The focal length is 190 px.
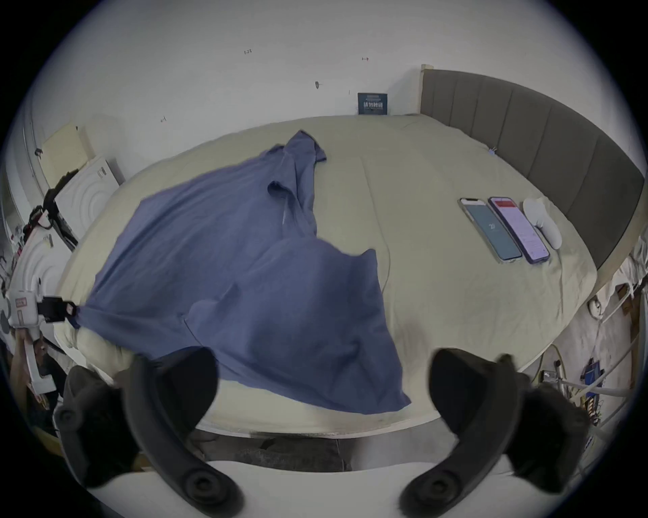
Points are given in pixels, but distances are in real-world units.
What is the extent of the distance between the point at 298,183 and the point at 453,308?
309 millimetres

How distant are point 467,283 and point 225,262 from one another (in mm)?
315

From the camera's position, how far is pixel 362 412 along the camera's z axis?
12.7 centimetres

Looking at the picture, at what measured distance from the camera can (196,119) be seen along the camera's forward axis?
2.568 feet

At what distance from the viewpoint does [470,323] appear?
16.0 cm

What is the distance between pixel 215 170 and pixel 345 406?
577 mm

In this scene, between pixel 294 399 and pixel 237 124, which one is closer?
pixel 294 399

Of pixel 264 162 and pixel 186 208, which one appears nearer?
pixel 186 208

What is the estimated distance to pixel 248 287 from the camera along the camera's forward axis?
20.3 centimetres

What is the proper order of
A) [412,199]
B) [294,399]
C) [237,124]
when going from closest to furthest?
[294,399] → [412,199] → [237,124]

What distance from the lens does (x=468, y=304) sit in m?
0.174

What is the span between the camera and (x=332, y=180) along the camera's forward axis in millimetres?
342

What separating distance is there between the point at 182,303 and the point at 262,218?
0.172m

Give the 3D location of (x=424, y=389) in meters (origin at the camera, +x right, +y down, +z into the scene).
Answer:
(0.090, 0.117, 0.131)

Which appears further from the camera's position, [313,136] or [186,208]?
[313,136]

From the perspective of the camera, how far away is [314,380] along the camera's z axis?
0.485 feet

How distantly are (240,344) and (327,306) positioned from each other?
0.106 metres

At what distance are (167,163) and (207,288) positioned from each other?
1.012 metres

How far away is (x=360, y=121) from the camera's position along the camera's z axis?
2.100ft

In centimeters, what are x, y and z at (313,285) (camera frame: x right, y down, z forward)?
(-1.1, 2.7, 19.8)

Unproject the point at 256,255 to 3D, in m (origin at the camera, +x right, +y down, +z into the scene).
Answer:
(-0.089, -0.005, 0.242)

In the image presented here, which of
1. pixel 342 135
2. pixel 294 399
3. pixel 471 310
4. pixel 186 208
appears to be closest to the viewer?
pixel 294 399

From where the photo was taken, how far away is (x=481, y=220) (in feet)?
0.812
